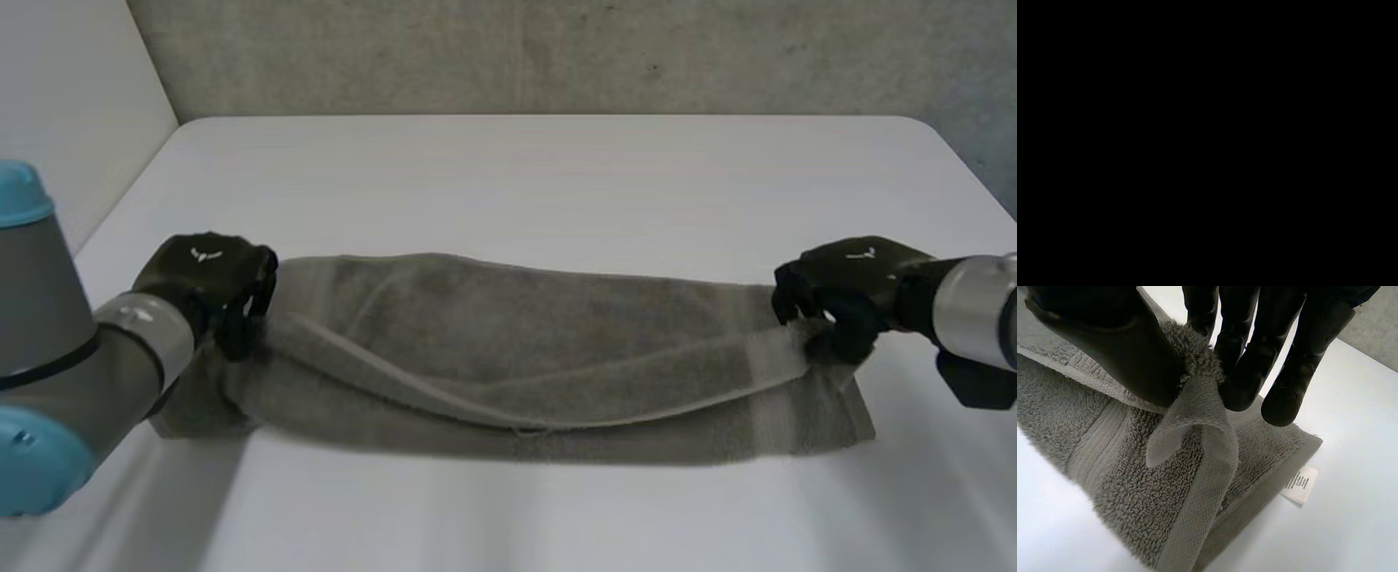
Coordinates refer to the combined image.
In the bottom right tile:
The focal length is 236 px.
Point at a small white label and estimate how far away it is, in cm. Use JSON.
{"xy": [1300, 486], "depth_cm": 22.6}
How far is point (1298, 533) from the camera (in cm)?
19.5
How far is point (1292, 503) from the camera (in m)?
0.212
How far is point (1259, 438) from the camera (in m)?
0.245
